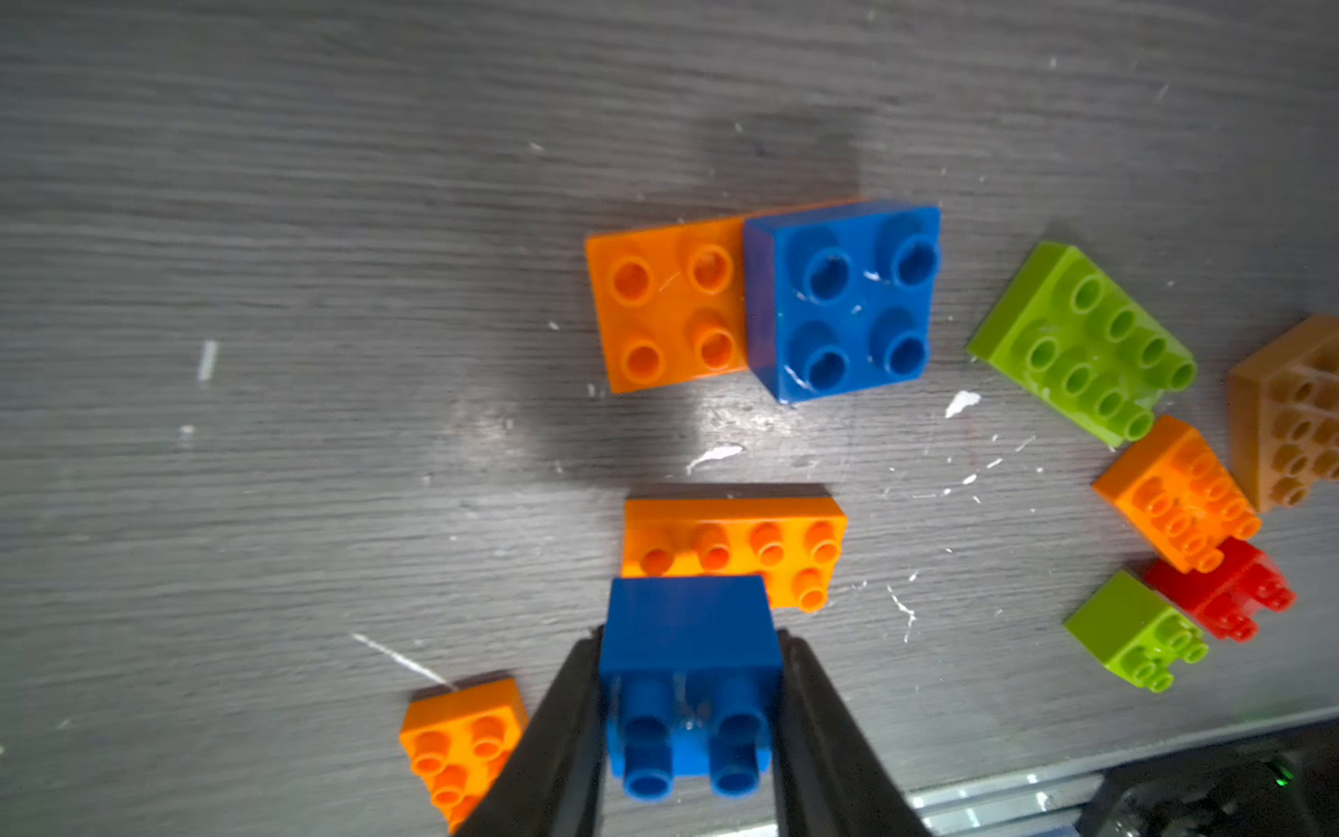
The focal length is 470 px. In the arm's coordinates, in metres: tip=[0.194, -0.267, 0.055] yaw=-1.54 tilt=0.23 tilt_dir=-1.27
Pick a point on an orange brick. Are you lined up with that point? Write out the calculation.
Orange brick: pixel (731, 543)
Spot straight below the gripper: (678, 669)
Offset right in the image ~ 0.021 m
Offset up in the image ~ 0.003 m
Image right, in the arm's axes = (cos(yaw), sin(yaw)) = (cos(-1.54), sin(-1.54)) = (0.031, -1.000)
Image up, in the arm's axes = (-sin(yaw), cos(yaw)) = (1.000, 0.031)
Move = offset right * image right + offset up * image up = 0.021 * (0.031, -1.000) + 0.003 * (1.000, 0.031) = (0.004, -0.021) m
Goal = tip + move = (0.194, -0.267) + (0.004, -0.021) = (0.198, -0.288) m
Length of the move = sqrt(0.004**2 + (-0.021)**2) = 0.021 m
Lined up (within 0.02 m)? 0.021 >= 0.02, so no
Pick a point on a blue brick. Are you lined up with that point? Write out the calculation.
Blue brick: pixel (687, 616)
Spot straight below the gripper: (678, 669)
Offset right in the image ~ 0.000 m
Offset up in the image ~ 0.022 m
Image right, in the arm's axes = (cos(yaw), sin(yaw)) = (cos(-1.54), sin(-1.54)) = (0.031, -1.000)
Image up, in the arm's axes = (-sin(yaw), cos(yaw)) = (1.000, 0.031)
Move = offset right * image right + offset up * image up = 0.000 * (0.031, -1.000) + 0.022 * (1.000, 0.031) = (0.022, 0.001) m
Goal = tip + move = (0.194, -0.267) + (0.022, 0.001) = (0.216, -0.266) m
Length of the move = sqrt(0.022**2 + 0.001**2) = 0.022 m
Lined up (within 0.02 m)? 0.022 >= 0.02, so no
